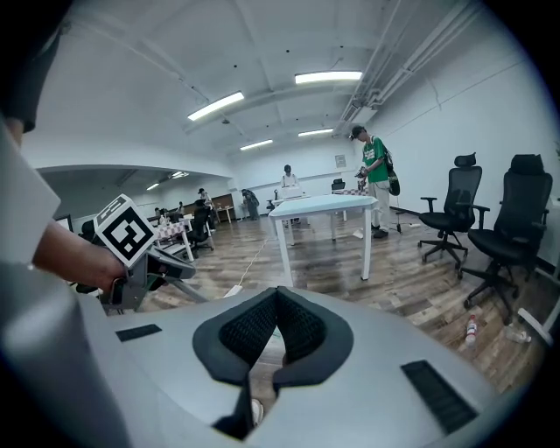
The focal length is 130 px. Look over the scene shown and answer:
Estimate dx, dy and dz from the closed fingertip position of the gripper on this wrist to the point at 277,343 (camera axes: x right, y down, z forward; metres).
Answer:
(0.007, 0.716, 0.556)

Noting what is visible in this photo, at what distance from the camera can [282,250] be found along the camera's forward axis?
3.513 ft

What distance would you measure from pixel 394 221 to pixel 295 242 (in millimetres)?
2157

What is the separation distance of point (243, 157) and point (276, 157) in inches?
59.18

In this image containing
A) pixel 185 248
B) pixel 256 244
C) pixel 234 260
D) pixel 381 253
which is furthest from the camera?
pixel 185 248

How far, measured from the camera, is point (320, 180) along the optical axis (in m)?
5.472

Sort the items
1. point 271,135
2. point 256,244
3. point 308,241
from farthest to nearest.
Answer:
point 271,135 → point 256,244 → point 308,241

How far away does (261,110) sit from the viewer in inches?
124.80

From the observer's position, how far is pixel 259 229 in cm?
376.0

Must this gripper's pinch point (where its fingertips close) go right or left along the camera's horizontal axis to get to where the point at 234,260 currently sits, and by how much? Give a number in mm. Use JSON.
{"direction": "left", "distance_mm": 694}

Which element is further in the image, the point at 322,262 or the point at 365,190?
the point at 365,190

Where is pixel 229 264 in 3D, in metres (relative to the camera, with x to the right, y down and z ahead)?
(-0.728, 0.643, 1.881)

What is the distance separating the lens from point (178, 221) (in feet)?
9.830

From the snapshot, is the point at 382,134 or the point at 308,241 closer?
the point at 308,241

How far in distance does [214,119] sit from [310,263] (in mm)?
4226

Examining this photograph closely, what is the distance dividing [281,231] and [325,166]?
17.409 ft

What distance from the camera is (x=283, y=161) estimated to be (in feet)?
17.897

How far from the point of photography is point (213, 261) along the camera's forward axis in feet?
6.820

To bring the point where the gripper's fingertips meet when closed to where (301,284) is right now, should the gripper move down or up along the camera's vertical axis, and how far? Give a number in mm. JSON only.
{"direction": "down", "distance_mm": 559}

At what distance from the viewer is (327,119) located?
397.4cm

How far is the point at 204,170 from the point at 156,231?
129.10 inches

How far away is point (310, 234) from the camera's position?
2.578 m

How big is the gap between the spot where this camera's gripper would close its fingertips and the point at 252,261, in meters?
1.900

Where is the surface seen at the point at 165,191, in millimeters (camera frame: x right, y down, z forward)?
(-6142, -1701, 5869)

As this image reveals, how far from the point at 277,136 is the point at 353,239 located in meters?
5.208

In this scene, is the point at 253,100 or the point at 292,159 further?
the point at 292,159

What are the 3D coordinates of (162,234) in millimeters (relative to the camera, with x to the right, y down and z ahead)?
(-1704, 189, 1579)
